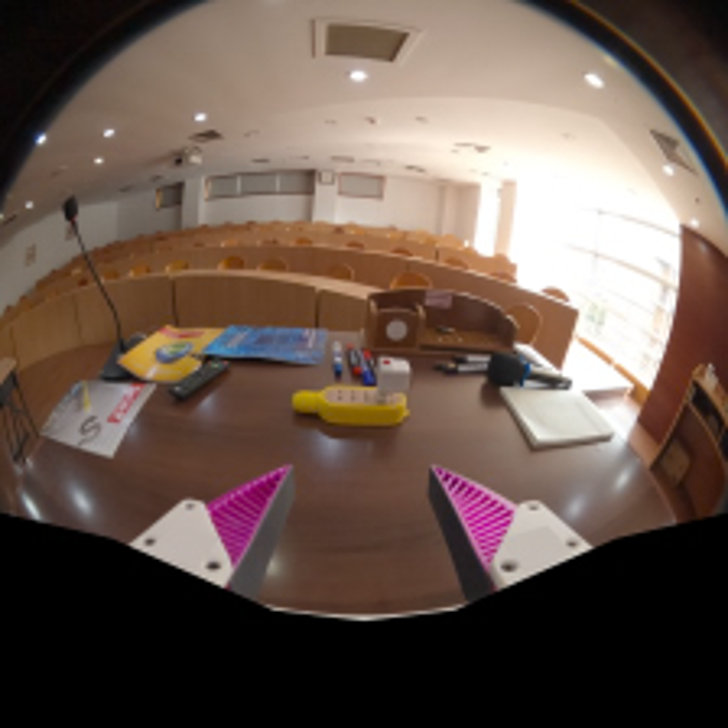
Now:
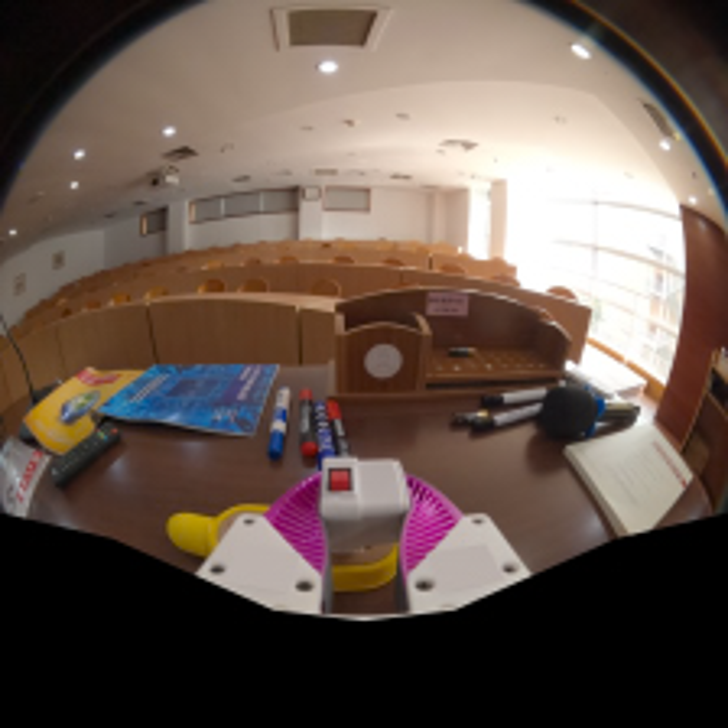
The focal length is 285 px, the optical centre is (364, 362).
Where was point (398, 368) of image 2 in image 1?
[404, 335]
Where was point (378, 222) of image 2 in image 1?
[390, 210]
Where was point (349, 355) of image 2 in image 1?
[378, 326]
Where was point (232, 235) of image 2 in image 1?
[246, 213]
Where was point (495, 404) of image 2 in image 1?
[461, 361]
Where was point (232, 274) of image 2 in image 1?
[250, 252]
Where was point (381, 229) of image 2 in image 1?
[392, 216]
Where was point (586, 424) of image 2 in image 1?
[516, 377]
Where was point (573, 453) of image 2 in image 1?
[505, 392]
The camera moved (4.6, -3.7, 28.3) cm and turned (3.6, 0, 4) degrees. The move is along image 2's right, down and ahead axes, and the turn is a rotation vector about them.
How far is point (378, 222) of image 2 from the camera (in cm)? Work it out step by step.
In image 1: (390, 210)
Lens distortion: too large to triangulate
Depth ≈ 625.3 cm
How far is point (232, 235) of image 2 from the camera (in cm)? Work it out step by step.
In image 1: (246, 213)
Lens distortion: too large to triangulate
Depth ≈ 600.5 cm
